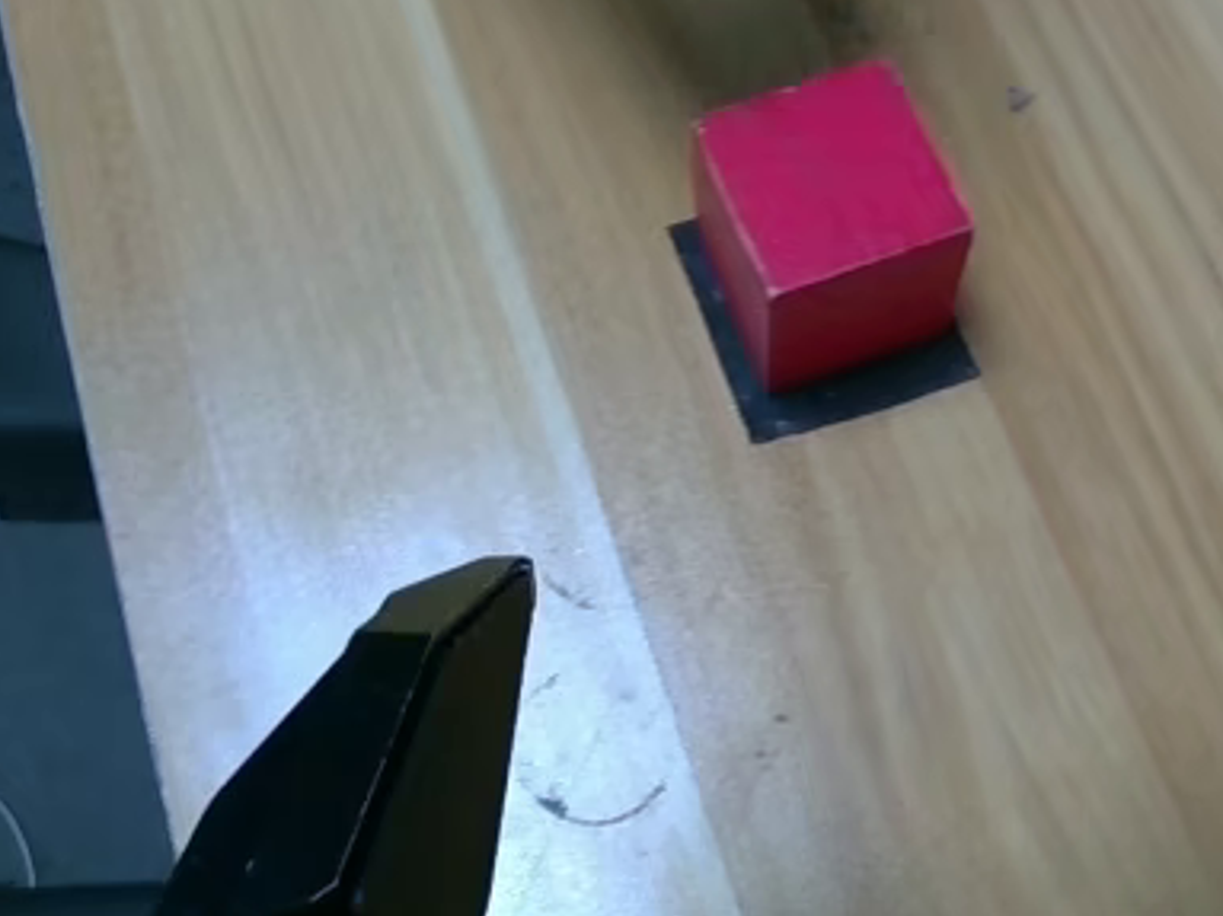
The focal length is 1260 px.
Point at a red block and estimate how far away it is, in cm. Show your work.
Position in the image: (835, 218)
Opposite edges: (785, 90), (883, 353)
Span in pixels = sqrt((883 - 785)^2 + (353 - 90)^2) = 281 px
True span ≈ 5.4 cm
Depth = focal length * true span / span in pixels = 1260 * 5.4 / 281 = 24.2 cm
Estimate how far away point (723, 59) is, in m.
0.285
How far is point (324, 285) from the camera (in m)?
0.262
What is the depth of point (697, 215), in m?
0.266
